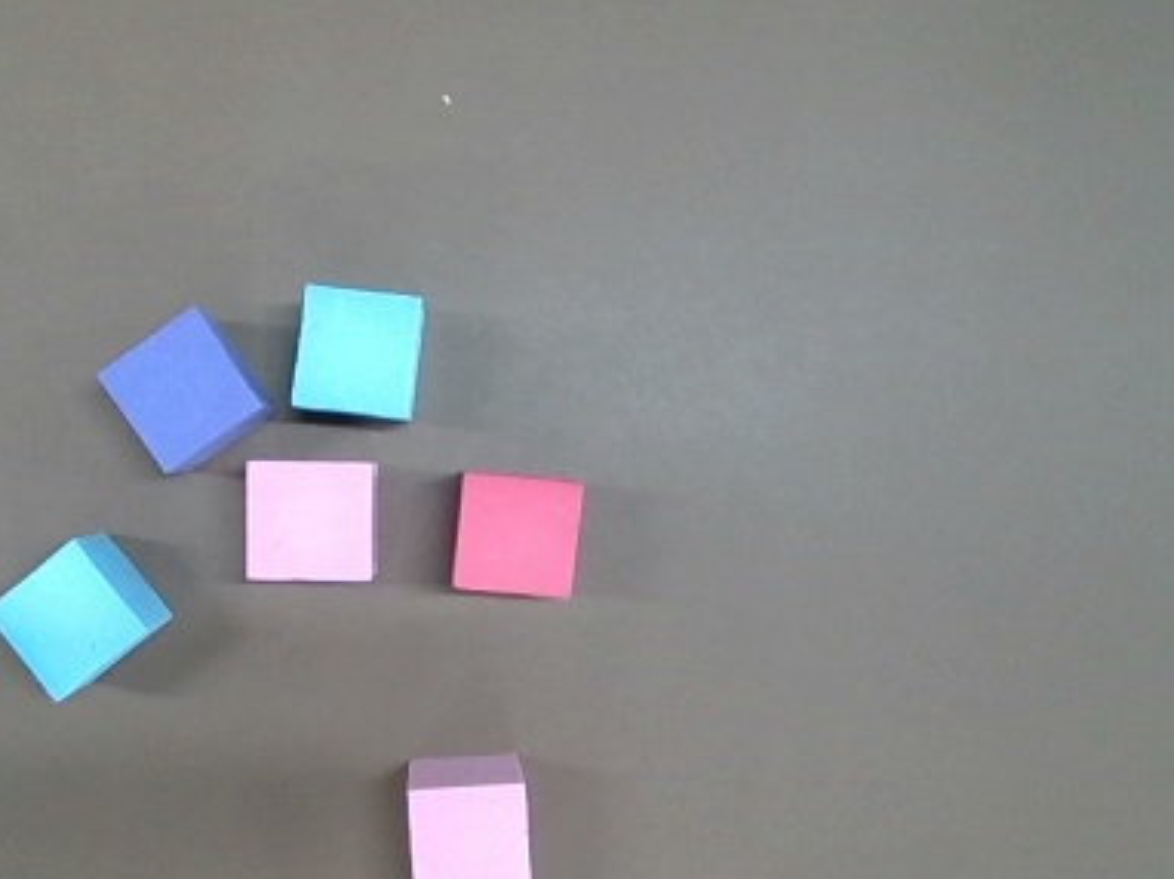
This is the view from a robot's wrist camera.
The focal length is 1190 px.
- Counting items across the picture from one side, which side, right or left, should you count from for the purple cube at (182, 388) to be counted after the light blue block at (361, 336)?
= right
- To nest the pink cube at (462, 797) onto the purple cube at (182, 388), which horizontal direction must the pink cube at (462, 797) move as the camera sees it: right or left?
= left
